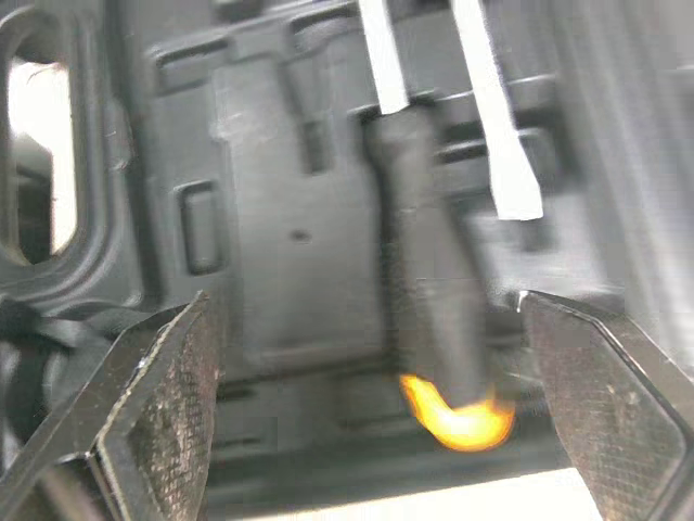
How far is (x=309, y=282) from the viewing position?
0.392ft

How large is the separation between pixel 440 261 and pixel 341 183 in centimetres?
3.6

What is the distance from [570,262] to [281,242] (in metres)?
0.08

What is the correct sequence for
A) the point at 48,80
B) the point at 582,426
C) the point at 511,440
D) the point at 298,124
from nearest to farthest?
the point at 582,426
the point at 511,440
the point at 298,124
the point at 48,80

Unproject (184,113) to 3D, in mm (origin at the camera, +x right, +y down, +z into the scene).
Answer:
(-56, -49, 143)

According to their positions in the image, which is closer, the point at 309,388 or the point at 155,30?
the point at 309,388

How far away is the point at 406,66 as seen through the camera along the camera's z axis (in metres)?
0.13

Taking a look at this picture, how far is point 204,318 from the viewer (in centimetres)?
8.9

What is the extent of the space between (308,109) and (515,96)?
6.1 centimetres

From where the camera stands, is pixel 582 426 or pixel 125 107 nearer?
pixel 582 426

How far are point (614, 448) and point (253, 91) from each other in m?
0.13

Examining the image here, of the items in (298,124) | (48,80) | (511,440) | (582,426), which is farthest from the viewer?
(48,80)

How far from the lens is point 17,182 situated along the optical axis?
138mm

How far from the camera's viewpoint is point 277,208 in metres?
0.12

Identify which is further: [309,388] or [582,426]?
[309,388]

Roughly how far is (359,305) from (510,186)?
5.3 cm

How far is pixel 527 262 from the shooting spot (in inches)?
4.45

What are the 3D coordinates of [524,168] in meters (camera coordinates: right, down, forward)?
(0.048, -0.025, 0.117)

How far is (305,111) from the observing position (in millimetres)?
131

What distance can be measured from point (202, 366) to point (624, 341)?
75 mm

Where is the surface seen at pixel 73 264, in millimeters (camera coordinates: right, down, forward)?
(-83, 1, 126)

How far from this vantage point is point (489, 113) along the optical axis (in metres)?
0.12

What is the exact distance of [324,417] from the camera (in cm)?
12.1
